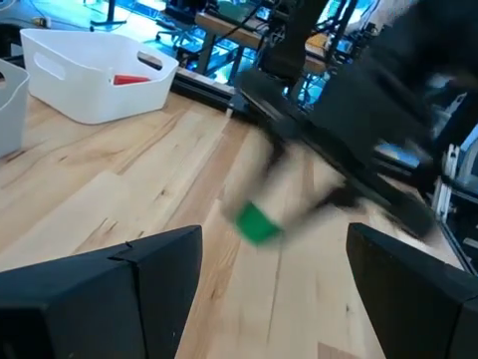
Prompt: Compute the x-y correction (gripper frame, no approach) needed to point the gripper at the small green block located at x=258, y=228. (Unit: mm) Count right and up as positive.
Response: (-1, -62)

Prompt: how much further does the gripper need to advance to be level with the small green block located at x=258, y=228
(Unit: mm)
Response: 123

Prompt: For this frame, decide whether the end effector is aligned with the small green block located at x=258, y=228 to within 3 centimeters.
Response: No.

